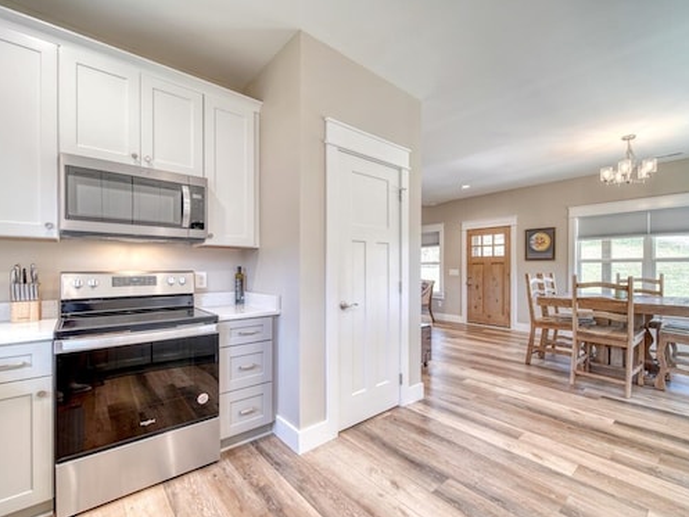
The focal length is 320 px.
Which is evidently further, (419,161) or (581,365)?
(581,365)

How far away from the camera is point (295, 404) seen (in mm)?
2022

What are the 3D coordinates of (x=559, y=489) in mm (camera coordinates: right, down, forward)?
(1139, 1233, 1666)

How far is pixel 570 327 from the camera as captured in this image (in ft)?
11.6

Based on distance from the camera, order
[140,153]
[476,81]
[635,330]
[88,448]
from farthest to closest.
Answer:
[635,330] → [476,81] → [140,153] → [88,448]

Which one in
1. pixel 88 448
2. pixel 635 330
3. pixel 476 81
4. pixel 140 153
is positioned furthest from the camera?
pixel 635 330

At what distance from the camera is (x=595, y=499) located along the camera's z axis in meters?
1.60

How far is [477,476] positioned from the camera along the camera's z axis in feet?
5.83

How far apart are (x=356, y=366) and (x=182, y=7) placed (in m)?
2.52

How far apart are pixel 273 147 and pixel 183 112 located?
23.5 inches

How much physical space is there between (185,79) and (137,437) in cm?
215

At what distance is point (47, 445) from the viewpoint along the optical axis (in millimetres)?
1426

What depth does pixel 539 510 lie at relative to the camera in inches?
59.9

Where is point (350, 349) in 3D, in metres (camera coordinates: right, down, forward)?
(0.04, 0.67, 2.31)

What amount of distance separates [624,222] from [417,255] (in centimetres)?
409

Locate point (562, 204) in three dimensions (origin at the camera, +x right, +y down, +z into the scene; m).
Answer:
(3.65, -0.89, 5.50)

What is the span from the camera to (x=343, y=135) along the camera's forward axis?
227 cm

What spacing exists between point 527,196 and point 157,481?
6.49 metres

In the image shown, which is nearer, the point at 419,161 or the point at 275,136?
the point at 275,136

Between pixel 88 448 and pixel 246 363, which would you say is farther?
pixel 246 363

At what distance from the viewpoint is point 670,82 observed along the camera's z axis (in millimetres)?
2662

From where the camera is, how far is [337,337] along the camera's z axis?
2.20m

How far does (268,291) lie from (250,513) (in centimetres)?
129
